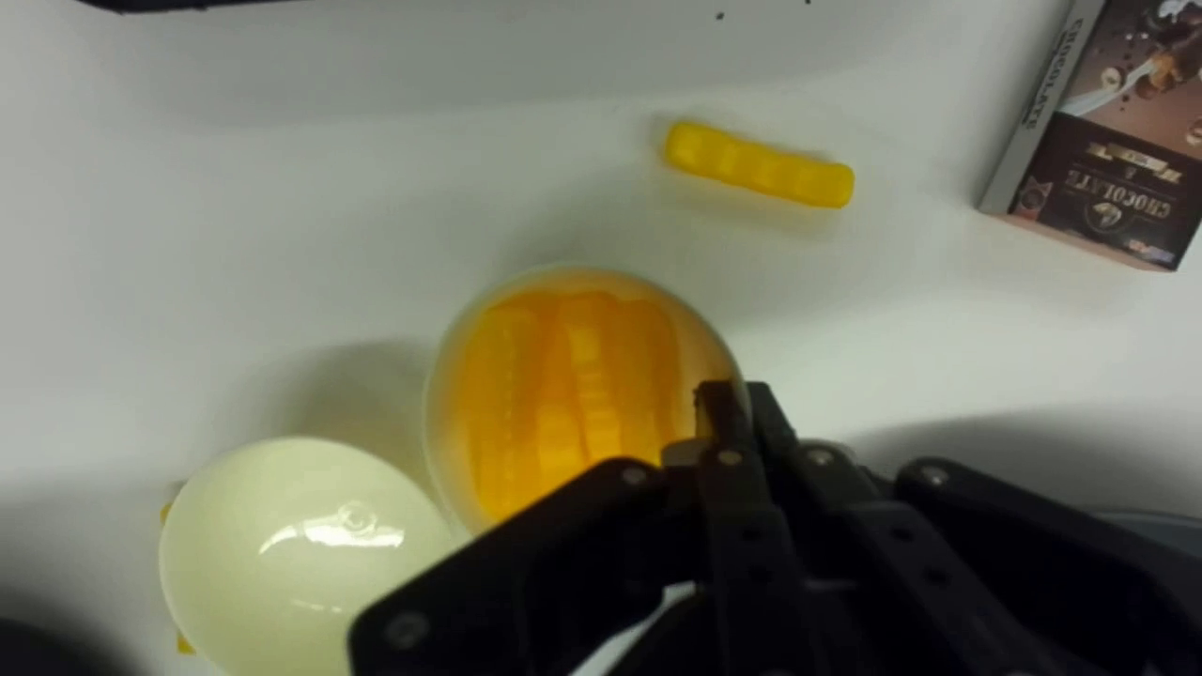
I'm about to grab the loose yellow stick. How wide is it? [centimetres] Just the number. 1.3
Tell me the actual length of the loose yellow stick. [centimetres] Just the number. 5.3
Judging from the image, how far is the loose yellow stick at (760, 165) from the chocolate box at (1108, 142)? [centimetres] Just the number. 8.6
